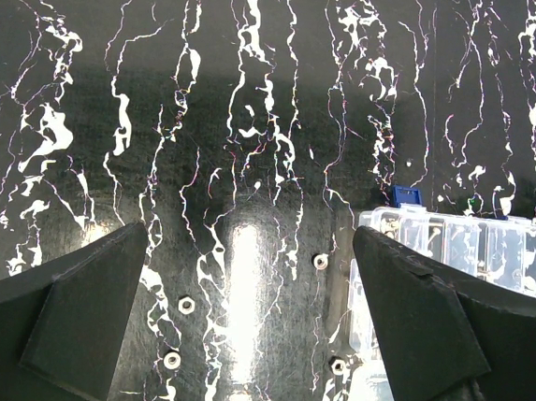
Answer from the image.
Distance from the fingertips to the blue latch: 0.234 meters.
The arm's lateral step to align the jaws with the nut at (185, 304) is 0.057 meters to the left.
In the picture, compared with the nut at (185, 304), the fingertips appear higher.
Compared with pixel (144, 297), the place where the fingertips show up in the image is higher.
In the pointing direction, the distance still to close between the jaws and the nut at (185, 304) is 0.042 meters.
